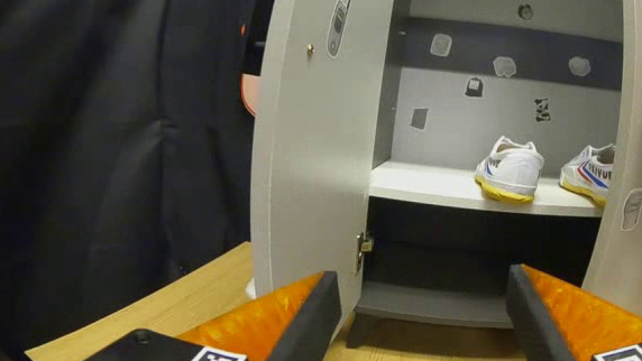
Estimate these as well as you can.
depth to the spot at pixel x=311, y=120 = 25.8 centimeters
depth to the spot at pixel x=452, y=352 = 56.9 centimeters
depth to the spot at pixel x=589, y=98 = 55.1 centimeters
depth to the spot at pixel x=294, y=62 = 21.1 centimeters
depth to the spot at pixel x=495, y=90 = 62.2 centimeters
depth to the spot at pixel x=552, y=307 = 10.2 centimeters
